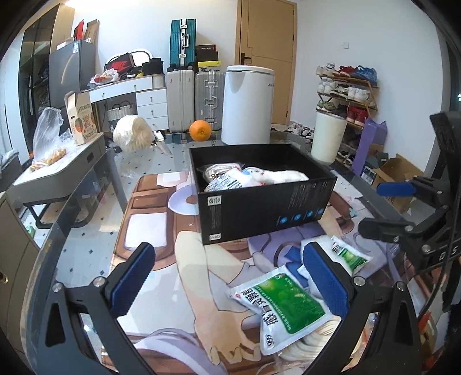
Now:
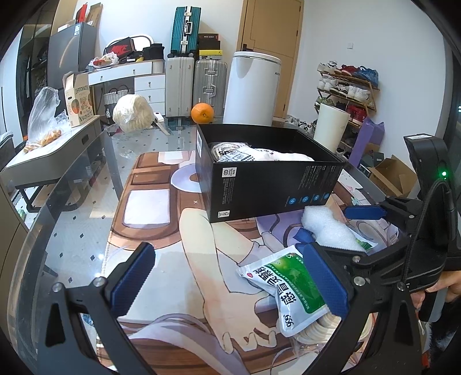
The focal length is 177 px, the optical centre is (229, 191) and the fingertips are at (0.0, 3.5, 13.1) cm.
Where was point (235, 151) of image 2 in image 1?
[225, 175]
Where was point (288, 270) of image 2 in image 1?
[274, 290]
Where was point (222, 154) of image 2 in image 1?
[214, 177]
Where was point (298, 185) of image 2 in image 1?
[287, 205]
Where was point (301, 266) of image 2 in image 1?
[288, 287]
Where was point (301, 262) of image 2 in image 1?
[289, 283]
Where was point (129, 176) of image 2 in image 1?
[129, 200]
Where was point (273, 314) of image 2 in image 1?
[257, 332]
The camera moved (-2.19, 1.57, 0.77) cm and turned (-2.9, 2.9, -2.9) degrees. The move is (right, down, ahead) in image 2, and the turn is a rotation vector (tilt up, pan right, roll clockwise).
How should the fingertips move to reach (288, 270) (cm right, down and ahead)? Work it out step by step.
In image 1: (274, 290)
Lens distortion: significant, but it mostly cancels in the depth
With the camera's turn undone = (274, 290) rotated by (2.9, -2.9, 2.9) degrees = (259, 279)
Disparity in x = 259 - 288 = -29 px
Pixels from centre = 259 - 229 = 30 px
Depth = (focal length * move right - pixels from centre * move ahead) / disparity = (177 * (-2.19) - 30 * 0.77) / (-29) = (-387.63 - 23.1) / (-29) = -410.73 / (-29) = 14.2 cm
Right of the camera ~ 5.3 cm
Down from the camera ~ 7.1 cm
From the fingertips = (right, down, depth) - fingertips = (5.3, 7.1, 14.2) - (0.0, 3.5, 13.1) = (5.3, 3.6, 1.1) cm
Would the fingertips close on that exact spot? no
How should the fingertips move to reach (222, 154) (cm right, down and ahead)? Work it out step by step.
In image 1: (214, 177)
Lens distortion: small
With the camera's turn undone = (214, 177) rotated by (2.9, -2.9, 2.9) degrees = (206, 167)
Disparity in x = 206 - 222 = -16 px
Pixels from centre = 206 - 229 = -23 px
Depth = (focal length * move right - pixels from centre * move ahead) / disparity = (177 * (-2.19) - (-23) * 0.77) / (-16) = (-387.63 - (-17.71)) / (-16) = -369.92 / (-16) = 23.1 cm
Right of the camera = (x - centre x) * depth / focal length = (222 - 229) * 23.1 / 177 = -0.9 cm
Down from the camera = (y - centre y) * depth / focal length = (154 - 191) * 23.1 / 177 = -4.8 cm
From the fingertips = (right, down, depth) - fingertips = (-0.9, -4.8, 23.1) - (0.0, 3.5, 13.1) = (-0.9, -8.3, 10.0) cm
Would the fingertips close on that exact spot? no
